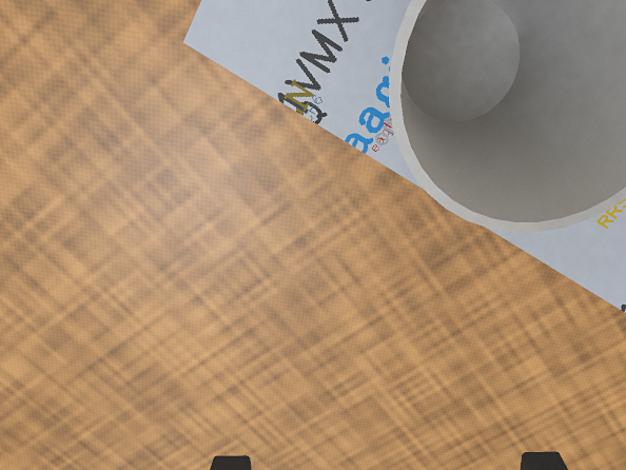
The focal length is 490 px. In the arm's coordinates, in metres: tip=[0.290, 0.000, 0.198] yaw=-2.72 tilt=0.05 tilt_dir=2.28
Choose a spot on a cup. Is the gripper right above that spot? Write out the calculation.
Cup: at (533, 105)
Where the gripper would land: (362, 272)
Gap right in the picture ≈ 0.065 m
Gap up in the picture ≈ 0.086 m
Picture right, in the arm's axes = (cos(yaw), sin(yaw)) = (cos(-2.72), sin(-2.72)) = (-0.912, -0.409)
Picture up, in the arm's axes = (-sin(yaw), cos(yaw)) = (0.409, -0.912)
Move = gap right × picture right + gap up × picture up = 0.065 × (-0.912, -0.409) + 0.086 × (0.409, -0.912) = (-0.024, -0.105) m
Target = tip + move = (0.290, 0.000) + (-0.024, -0.105) = (0.266, -0.105) m
Length of the move = √((-0.024)² + (-0.105)²) = 0.108 m
Lined up (within 0.02 m)? 0.108 ≥ 0.02, so no
